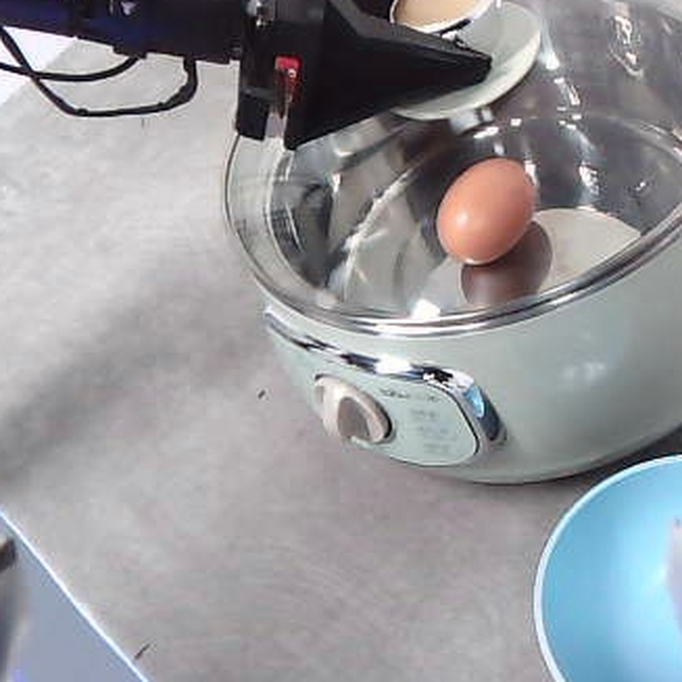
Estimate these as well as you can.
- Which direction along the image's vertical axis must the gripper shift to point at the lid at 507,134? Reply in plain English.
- Shift up, then it points at the lid at 507,134.
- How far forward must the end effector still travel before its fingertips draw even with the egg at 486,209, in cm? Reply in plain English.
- 33 centimetres in the pointing direction.
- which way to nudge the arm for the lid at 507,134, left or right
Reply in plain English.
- My answer: right.
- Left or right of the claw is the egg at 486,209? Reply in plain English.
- Should be right.
